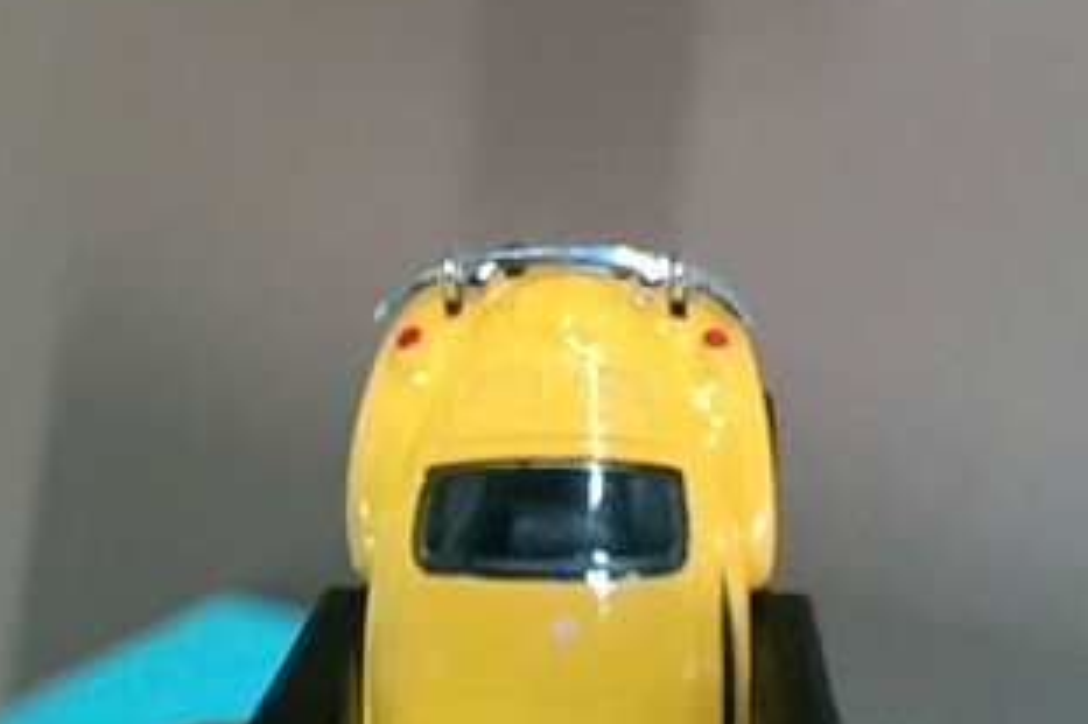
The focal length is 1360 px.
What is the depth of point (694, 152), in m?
0.310
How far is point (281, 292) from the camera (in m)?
0.328
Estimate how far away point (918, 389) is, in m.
0.306
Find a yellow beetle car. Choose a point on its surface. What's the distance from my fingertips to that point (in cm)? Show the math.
Where the fingertips would meet: at (573, 673), depth ≈ 16.4 cm
Yellow beetle car: at (564, 480), depth ≈ 13.9 cm
Ahead = object depth - fingertip depth = 13.9 - 16.4 = -2.5 cm
Right of the fingertips ≈ 0.1 cm
Down from the fingertips ≈ -2.9 cm
Distance = sqrt(ahead^2 + right^2 + down^2) = sqrt((-2.5)^2 + 0.1^2 + (-2.9)^2) = 3.8 cm
